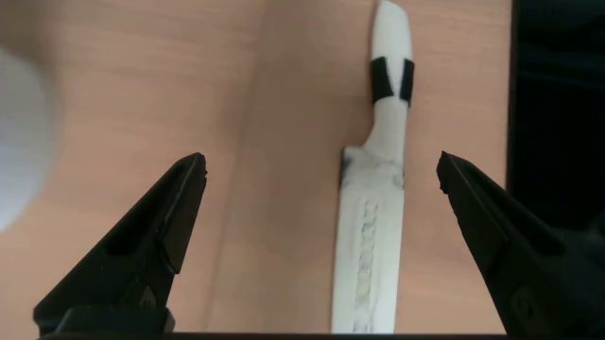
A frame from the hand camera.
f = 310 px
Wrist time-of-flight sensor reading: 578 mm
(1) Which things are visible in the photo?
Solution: Slim white tool, rounded white object, dark object, gripper fingers
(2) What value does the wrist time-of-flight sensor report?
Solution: 578 mm
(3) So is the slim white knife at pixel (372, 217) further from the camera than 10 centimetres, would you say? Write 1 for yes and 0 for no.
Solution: 1
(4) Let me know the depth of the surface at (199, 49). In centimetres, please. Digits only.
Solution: 26.6
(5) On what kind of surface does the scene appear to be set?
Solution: A brown, wood-like surface
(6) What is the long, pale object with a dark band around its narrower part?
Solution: It appears to be a slim handheld tool, possibly a knife, although the blur makes its exact type uncertain.
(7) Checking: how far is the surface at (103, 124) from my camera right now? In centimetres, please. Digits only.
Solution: 24.8
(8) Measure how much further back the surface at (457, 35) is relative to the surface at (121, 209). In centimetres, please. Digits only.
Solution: 4.2
